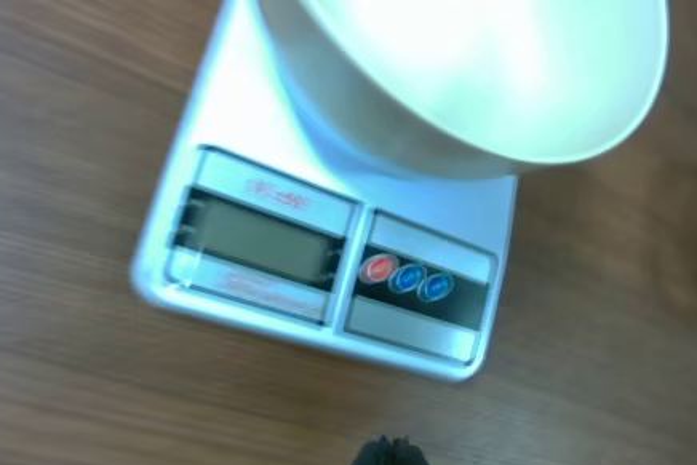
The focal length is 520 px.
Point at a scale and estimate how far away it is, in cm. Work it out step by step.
Position in the image: (334, 253)
Opposite edges: (174, 142), (505, 252)
Size in the image = √((505 - 174)² + (252 - 142)²) = 349 px
True size ≈ 15.3 cm
Depth = focal length × true size / size in the image = 520 × 15.3 / 349 = 22.8 cm
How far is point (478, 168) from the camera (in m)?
0.167
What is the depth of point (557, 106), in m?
0.228
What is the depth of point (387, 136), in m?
0.163
